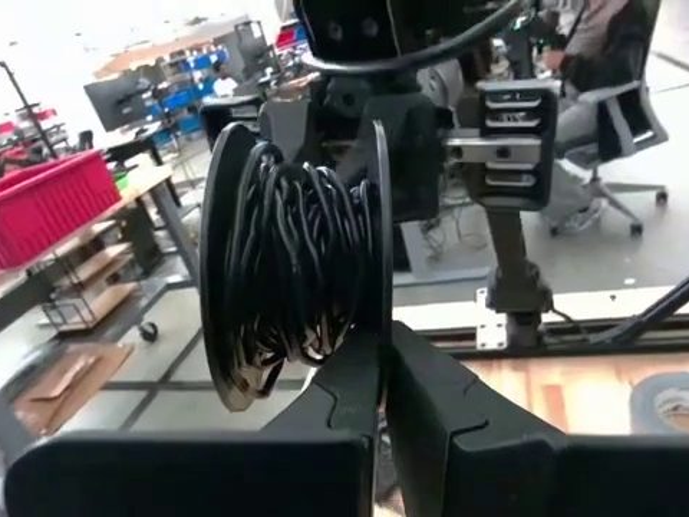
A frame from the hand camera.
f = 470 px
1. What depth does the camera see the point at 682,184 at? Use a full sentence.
The camera depth at the point at 682,184 is 275.9 centimetres.
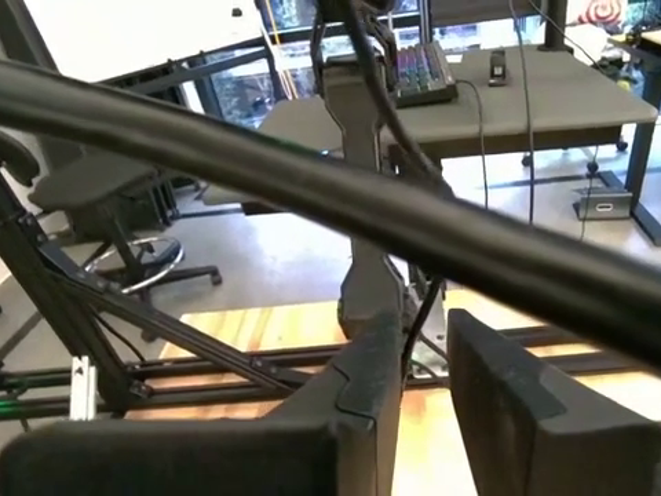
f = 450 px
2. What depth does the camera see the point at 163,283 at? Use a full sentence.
The camera depth at the point at 163,283 is 218.3 centimetres.
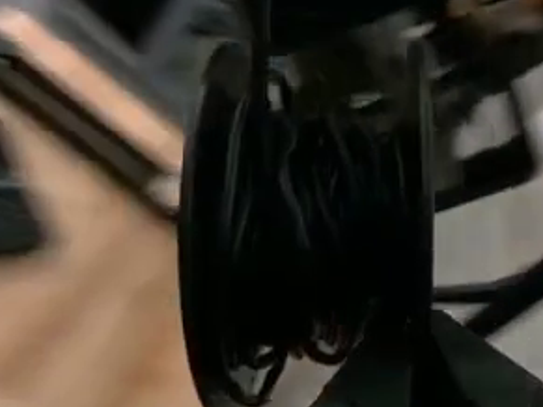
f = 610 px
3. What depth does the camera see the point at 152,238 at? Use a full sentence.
The camera depth at the point at 152,238 is 80.2 centimetres.
